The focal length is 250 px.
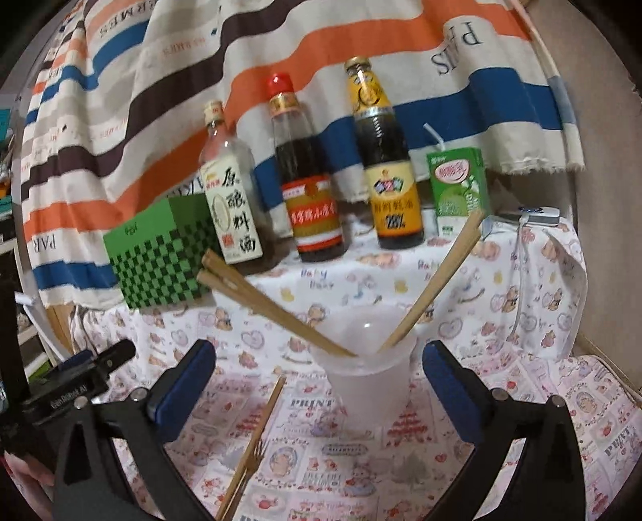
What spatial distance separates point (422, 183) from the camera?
1.006ft

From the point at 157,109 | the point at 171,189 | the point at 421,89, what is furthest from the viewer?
the point at 171,189

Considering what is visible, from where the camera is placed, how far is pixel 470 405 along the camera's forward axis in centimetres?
6.1

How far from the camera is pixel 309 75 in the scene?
252mm

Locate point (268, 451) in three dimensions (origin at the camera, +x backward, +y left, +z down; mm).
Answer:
(-199, 53, 187)

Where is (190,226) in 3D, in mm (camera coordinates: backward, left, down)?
(-278, 164, -56)

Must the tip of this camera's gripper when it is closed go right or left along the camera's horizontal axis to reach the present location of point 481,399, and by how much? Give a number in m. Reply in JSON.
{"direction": "right", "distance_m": 0.053}

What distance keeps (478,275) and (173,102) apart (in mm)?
509

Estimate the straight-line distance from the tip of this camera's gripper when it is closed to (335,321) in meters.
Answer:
0.123

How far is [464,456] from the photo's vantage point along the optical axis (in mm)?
138

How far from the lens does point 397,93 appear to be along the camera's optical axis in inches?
9.63

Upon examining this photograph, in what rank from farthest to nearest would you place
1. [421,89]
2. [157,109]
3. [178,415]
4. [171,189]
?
[171,189] > [157,109] > [421,89] > [178,415]

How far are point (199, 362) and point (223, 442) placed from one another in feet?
0.693

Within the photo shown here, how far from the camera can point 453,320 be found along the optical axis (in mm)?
273

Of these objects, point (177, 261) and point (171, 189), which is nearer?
point (177, 261)

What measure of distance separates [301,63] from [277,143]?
0.437 feet

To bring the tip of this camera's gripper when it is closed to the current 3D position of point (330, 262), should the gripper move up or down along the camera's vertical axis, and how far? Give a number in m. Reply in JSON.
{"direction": "up", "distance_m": 0.046}

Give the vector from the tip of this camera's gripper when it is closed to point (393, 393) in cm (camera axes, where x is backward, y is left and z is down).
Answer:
(-6.7, -6.6, 7.6)

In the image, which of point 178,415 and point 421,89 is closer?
point 178,415

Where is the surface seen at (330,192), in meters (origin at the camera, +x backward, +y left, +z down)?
(-0.287, -0.013, -0.094)

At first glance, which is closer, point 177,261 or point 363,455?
point 363,455

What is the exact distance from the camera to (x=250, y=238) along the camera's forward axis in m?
0.303

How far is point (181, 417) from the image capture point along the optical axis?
0.066 meters

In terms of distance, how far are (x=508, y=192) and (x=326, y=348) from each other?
1.257 feet

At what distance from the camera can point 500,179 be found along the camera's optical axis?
0.305 metres

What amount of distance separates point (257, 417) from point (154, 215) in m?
0.278

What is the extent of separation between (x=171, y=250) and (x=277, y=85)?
24.9cm
